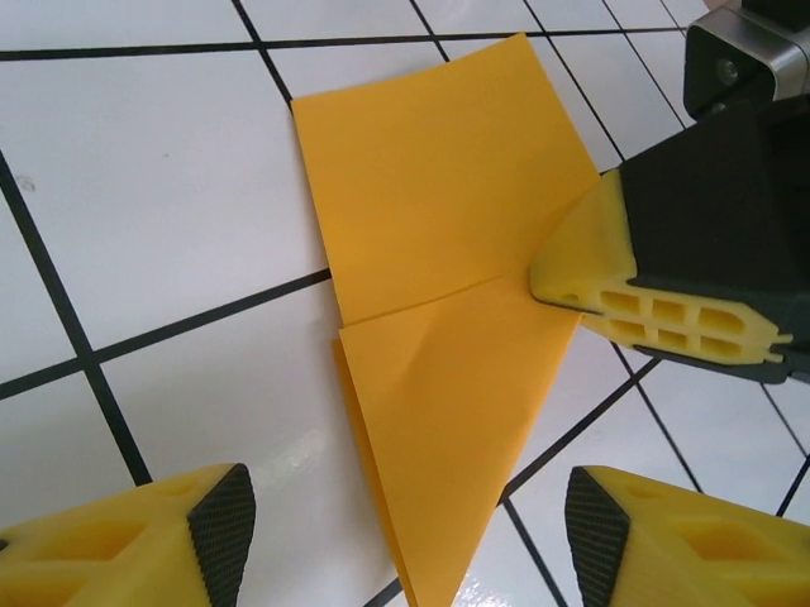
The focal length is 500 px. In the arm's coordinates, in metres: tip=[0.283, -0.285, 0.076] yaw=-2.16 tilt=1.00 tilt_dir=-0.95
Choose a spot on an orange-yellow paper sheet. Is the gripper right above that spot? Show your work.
Orange-yellow paper sheet: at (446, 170)
Going straight down, the gripper lands at: (297, 508)
Error right in the image ≈ 0.042 m
Error up in the image ≈ 0.127 m
Image right, in the arm's axes = (cos(yaw), sin(yaw)) = (cos(-2.16), sin(-2.16)) = (-0.556, -0.831)
Image up, in the arm's axes = (-sin(yaw), cos(yaw)) = (0.831, -0.556)
Move = error right × image right + error up × image up = 0.042 × (-0.556, -0.831) + 0.127 × (0.831, -0.556) = (0.082, -0.106) m
Target = tip + move = (0.283, -0.285) + (0.082, -0.106) = (0.365, -0.391) m
Length of the move = √(0.082² + (-0.106)²) = 0.134 m
Lined up (within 0.02 m)? 0.134 ≥ 0.02, so no
